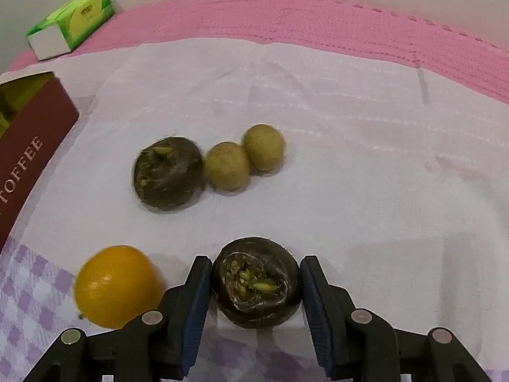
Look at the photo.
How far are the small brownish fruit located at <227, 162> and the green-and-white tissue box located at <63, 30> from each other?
approximately 0.373 m

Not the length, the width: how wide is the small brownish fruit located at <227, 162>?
approximately 0.023 m

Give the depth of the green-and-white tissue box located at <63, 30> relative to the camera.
approximately 0.284 m

